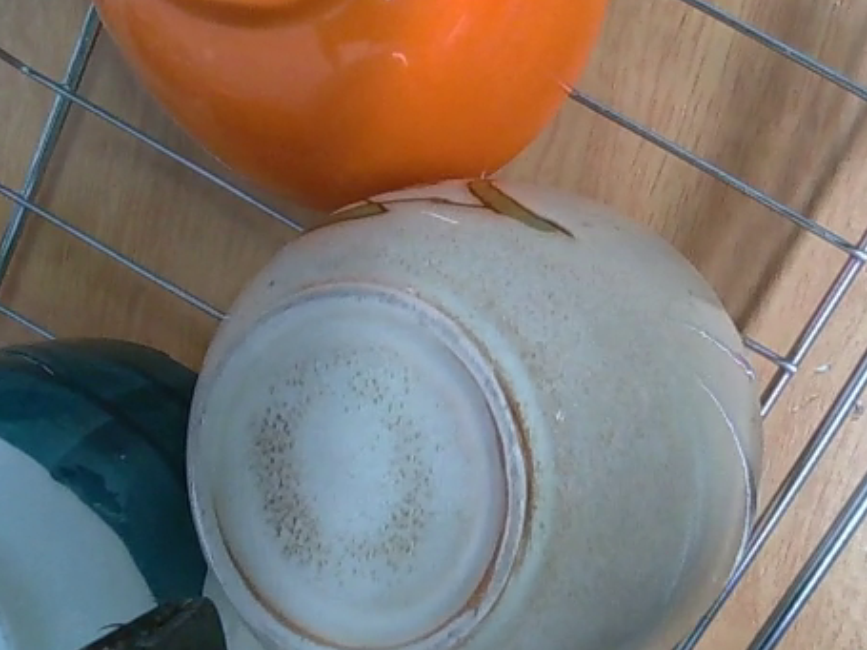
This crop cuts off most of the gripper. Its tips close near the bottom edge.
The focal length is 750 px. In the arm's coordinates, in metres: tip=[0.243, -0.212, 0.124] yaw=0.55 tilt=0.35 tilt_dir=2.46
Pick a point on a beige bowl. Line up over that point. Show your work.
Beige bowl: at (473, 443)
Going straight down, the gripper lands at: (555, 598)
Offset right in the picture ~ -0.011 m
Offset up in the picture ~ 0.023 m
Picture right, in the arm's axes = (cos(yaw), sin(yaw)) = (cos(0.55), sin(0.55)) = (0.853, 0.523)
Picture up, in the arm's axes = (-sin(yaw), cos(yaw)) = (-0.523, 0.853)
Move = offset right * picture right + offset up * picture up = -0.011 * (0.853, 0.523) + 0.023 * (-0.523, 0.853) = (-0.021, 0.014) m
Goal = tip + move = (0.243, -0.212) + (-0.021, 0.014) = (0.222, -0.198) m
Length of the move = sqrt((-0.021)**2 + 0.014**2) = 0.025 m
Lined up before moving (within 0.02 m)? 0.025 >= 0.02, so no
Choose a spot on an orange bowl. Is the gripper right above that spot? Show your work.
Orange bowl: at (345, 63)
Going straight down, the gripper lands at: (555, 598)
Offset right in the picture ~ -0.042 m
Offset up in the picture ~ 0.085 m
Picture right, in the arm's axes = (cos(yaw), sin(yaw)) = (cos(0.55), sin(0.55)) = (0.853, 0.523)
Picture up, in the arm's axes = (-sin(yaw), cos(yaw)) = (-0.523, 0.853)
Move = offset right * picture right + offset up * picture up = -0.042 * (0.853, 0.523) + 0.085 * (-0.523, 0.853) = (-0.080, 0.051) m
Goal = tip + move = (0.243, -0.212) + (-0.080, 0.051) = (0.163, -0.161) m
Length of the move = sqrt((-0.080)**2 + 0.051**2) = 0.095 m
Lined up (within 0.02 m)? 0.095 >= 0.02, so no
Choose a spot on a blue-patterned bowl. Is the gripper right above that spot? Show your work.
Blue-patterned bowl: at (61, 515)
Going straight down, the gripper lands at: (555, 598)
Offset right in the picture ~ -0.099 m
Offset up in the picture ~ 0.002 m
Picture right, in the arm's axes = (cos(yaw), sin(yaw)) = (cos(0.55), sin(0.55)) = (0.853, 0.523)
Picture up, in the arm's axes = (-sin(yaw), cos(yaw)) = (-0.523, 0.853)
Move = offset right * picture right + offset up * picture up = -0.099 * (0.853, 0.523) + 0.002 * (-0.523, 0.853) = (-0.085, -0.050) m
Goal = tip + move = (0.243, -0.212) + (-0.085, -0.050) = (0.158, -0.262) m
Length of the move = sqrt((-0.085)**2 + (-0.050)**2) = 0.099 m
Lined up (within 0.02 m)? 0.099 >= 0.02, so no
